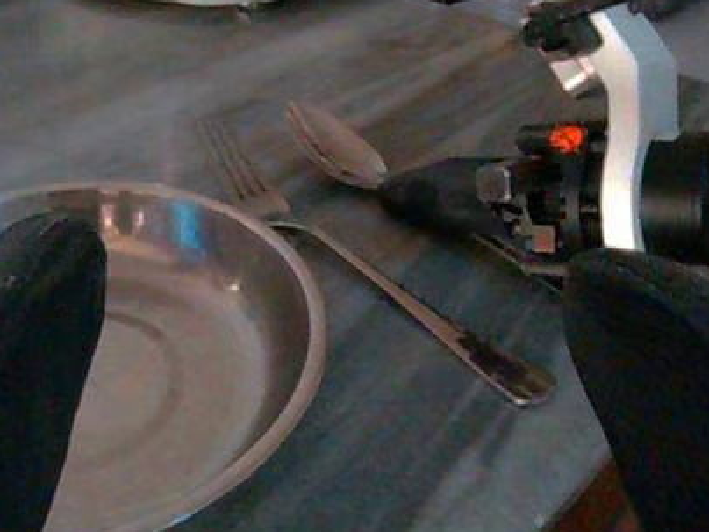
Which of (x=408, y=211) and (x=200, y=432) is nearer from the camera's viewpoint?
(x=200, y=432)

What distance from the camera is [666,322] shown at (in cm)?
8.2

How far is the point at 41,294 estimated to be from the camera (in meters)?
0.075

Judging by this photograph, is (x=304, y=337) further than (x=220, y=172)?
No

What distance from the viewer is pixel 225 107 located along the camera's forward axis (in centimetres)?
40.7

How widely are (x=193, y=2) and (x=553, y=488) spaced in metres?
0.422

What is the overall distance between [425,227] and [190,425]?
14.8cm

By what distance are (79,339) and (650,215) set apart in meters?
0.204

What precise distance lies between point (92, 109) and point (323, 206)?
0.528ft

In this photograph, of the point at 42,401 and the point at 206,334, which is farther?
the point at 206,334

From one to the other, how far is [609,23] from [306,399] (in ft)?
0.511

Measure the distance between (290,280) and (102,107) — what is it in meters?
0.215

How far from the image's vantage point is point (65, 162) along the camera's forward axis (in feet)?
1.122

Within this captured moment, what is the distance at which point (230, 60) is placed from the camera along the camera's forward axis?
0.466 m

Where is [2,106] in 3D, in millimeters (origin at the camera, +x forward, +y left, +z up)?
(387, 202, 91)

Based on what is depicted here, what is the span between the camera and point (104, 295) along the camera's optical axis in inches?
3.97

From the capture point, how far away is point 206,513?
7.90 inches

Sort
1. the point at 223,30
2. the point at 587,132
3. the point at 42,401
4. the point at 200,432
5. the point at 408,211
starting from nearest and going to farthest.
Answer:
the point at 42,401 < the point at 200,432 < the point at 587,132 < the point at 408,211 < the point at 223,30

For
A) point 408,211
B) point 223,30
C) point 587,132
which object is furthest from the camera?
point 223,30

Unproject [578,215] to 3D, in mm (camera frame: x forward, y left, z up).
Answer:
(255, -77, 18)

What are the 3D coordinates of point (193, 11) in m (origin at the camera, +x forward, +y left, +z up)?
(0.543, 0.127, 0.201)

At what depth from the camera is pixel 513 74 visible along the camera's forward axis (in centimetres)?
48.6

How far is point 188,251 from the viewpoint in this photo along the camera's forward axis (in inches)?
10.63
